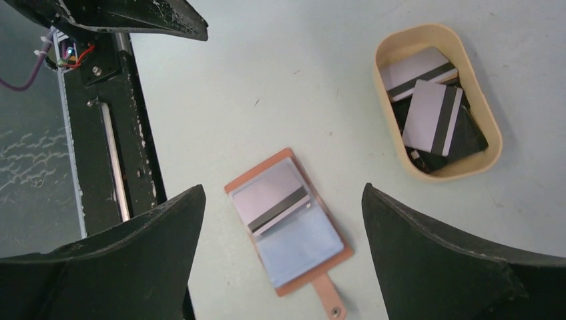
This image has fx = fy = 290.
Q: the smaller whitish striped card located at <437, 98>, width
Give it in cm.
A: ~5.3 cm
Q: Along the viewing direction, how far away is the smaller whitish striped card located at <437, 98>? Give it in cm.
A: ~34.2 cm
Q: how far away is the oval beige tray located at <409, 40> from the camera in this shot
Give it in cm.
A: ~36.2 cm
